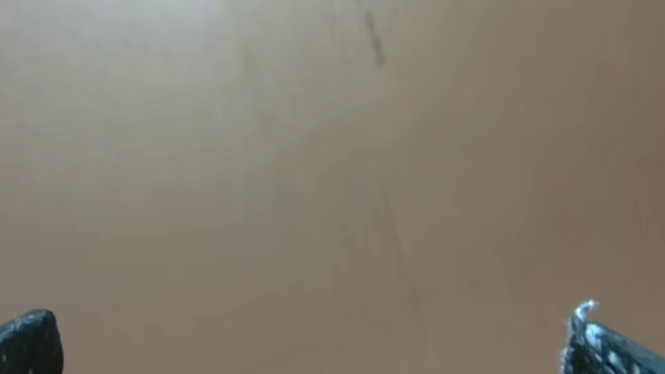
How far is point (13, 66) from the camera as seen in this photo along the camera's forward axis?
606mm

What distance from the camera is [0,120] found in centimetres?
59.8

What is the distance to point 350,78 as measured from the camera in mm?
717

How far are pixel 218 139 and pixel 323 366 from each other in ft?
1.047

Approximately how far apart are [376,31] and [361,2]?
1.83 inches

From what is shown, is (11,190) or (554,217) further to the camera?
(554,217)

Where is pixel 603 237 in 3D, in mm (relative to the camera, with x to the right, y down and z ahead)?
(412, 77, 795)

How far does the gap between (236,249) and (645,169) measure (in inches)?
25.62

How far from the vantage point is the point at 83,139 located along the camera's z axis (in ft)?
2.034

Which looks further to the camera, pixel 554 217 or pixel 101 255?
pixel 554 217

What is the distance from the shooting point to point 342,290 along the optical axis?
0.685 meters

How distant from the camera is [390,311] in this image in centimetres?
69.9

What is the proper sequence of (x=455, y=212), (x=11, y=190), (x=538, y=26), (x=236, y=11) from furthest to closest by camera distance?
(x=538, y=26) > (x=455, y=212) > (x=236, y=11) > (x=11, y=190)

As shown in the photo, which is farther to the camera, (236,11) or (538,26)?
(538,26)

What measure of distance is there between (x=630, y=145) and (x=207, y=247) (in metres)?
0.669

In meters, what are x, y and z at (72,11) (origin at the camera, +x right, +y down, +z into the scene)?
(-0.327, -0.220, 0.630)

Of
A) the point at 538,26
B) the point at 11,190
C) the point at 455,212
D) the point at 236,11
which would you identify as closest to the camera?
the point at 11,190

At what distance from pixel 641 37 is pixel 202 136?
0.733m

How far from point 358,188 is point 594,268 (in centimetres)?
38.4

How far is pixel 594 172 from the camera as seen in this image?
0.802 m

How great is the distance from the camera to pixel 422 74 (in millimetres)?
745

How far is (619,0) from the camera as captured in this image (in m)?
0.850

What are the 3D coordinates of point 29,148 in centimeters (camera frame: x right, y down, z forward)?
(-36.0, -4.5, 60.3)
